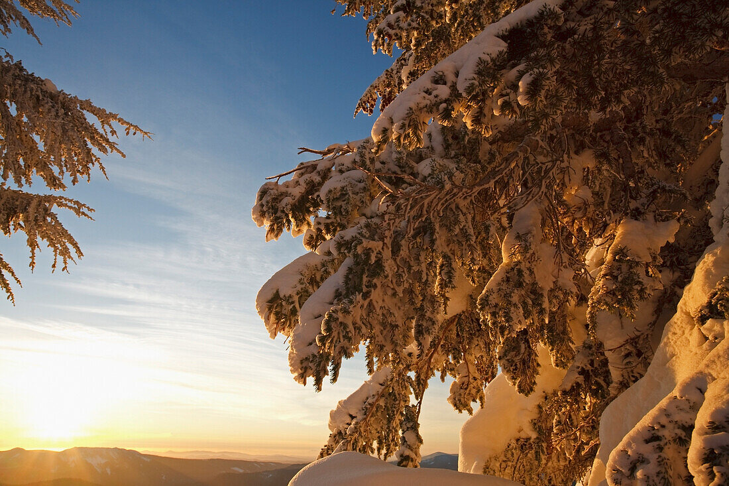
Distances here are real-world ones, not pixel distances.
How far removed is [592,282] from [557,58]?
1.71 m

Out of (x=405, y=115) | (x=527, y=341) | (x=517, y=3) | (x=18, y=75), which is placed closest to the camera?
(x=405, y=115)

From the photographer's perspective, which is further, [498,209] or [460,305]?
[460,305]

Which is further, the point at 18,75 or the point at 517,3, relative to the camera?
the point at 18,75

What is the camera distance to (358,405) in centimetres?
529

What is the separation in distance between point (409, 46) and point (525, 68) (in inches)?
126

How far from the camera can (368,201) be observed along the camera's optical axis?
4.50 metres

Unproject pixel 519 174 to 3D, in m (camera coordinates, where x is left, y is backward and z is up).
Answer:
(-1.34, -3.90, 0.59)

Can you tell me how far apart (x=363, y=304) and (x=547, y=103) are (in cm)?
184

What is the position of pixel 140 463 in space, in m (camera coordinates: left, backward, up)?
(25.89, -52.03, -25.47)

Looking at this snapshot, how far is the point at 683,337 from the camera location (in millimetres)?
2467

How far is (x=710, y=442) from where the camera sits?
1.62 m

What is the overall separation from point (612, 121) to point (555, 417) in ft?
9.15

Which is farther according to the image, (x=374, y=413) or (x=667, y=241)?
(x=374, y=413)

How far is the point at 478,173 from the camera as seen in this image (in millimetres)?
4625

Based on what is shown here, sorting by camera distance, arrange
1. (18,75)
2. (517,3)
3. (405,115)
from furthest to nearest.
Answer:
1. (18,75)
2. (517,3)
3. (405,115)

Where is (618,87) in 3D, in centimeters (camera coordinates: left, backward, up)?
(-178, -316, 109)

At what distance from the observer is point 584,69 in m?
3.13

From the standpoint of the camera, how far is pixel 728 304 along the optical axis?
2166 millimetres

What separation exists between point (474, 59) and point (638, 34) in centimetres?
122

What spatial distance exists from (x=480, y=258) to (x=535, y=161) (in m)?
1.00

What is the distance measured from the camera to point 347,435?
4910 mm

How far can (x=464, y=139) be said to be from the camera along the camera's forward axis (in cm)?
450
